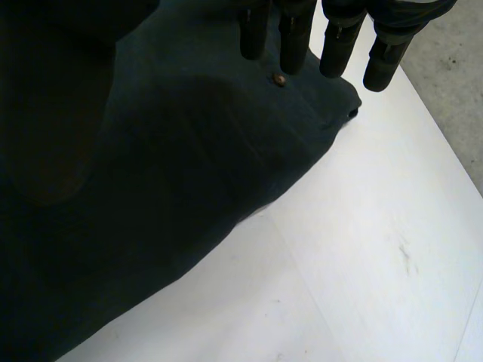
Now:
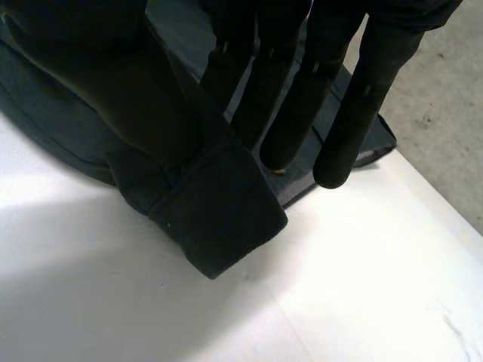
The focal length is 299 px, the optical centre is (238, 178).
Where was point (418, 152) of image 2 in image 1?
[434, 93]
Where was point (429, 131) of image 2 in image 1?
[451, 73]
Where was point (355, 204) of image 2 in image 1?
[354, 155]
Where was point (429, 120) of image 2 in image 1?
[454, 61]
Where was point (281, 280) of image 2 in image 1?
[284, 219]
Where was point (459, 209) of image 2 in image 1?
[457, 151]
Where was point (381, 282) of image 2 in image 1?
[358, 220]
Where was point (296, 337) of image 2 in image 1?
[289, 255]
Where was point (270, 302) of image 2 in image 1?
[275, 233]
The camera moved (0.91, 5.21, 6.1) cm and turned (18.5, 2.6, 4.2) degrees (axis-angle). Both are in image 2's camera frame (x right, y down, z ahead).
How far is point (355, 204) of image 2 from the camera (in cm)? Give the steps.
Match in image 1: (354, 155)
Lens distortion: small
With the camera's turn undone = (354, 155) rotated by (-18.5, -2.6, -4.2) degrees = (343, 244)
Disparity in y = 244 - 204 = 40 px
Pixels from centre = 244 - 178 = 66 px
Depth = (focal length * move down - pixels from centre * move ahead) / disparity = (299 * 5.21 - 66 * 6.1) / 40 = (1557.79 - 402.6) / 40 = 1155.19 / 40 = 28.9 cm
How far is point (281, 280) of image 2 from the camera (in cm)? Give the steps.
Match in image 1: (284, 219)
Lens distortion: small
With the camera's turn undone = (284, 219) rotated by (-18.5, -2.6, -4.2) degrees = (281, 322)
Disparity in y = 322 - 280 = 42 px
Pixels from centre = 322 - 178 = 144 px
Depth = (focal length * move down - pixels from centre * move ahead) / disparity = (299 * 5.21 - 144 * 6.1) / 42 = (1557.79 - 878.4) / 42 = 679.39 / 42 = 16.2 cm
